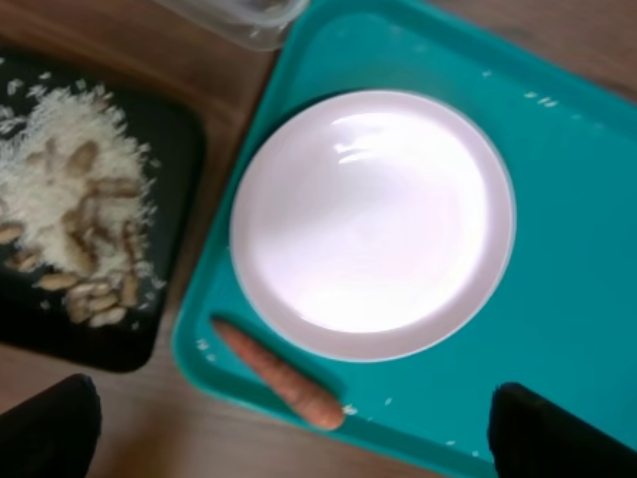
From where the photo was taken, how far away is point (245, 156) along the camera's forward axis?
0.973 feet

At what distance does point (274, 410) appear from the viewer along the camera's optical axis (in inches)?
13.87

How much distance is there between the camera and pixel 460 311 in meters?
0.334

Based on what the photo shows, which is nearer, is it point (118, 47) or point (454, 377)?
point (118, 47)

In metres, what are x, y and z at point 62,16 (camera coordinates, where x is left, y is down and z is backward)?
(0.158, -0.137, -0.275)

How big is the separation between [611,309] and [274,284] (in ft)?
0.845

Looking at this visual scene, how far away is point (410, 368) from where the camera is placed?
0.365 meters

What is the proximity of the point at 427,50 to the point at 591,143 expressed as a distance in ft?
0.431

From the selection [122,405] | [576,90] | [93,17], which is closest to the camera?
[93,17]

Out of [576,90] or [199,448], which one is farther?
[199,448]

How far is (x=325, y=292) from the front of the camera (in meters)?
0.338

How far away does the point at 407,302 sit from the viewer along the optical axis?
34.3 cm

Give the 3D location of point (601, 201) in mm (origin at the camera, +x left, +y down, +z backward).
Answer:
(-199, -27, -335)

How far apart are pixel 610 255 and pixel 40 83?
409mm

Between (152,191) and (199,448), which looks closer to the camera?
(152,191)

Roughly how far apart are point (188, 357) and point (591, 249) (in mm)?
305

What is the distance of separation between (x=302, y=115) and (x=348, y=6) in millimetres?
70

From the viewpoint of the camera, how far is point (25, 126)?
11.36 inches

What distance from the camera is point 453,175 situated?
31.4 centimetres

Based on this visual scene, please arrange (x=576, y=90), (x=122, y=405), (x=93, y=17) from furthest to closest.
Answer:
1. (x=122, y=405)
2. (x=576, y=90)
3. (x=93, y=17)

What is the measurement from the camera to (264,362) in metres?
0.337

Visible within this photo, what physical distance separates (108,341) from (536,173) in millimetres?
325

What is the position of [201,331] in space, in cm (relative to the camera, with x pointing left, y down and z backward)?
(8.8, 6.9, -34.3)
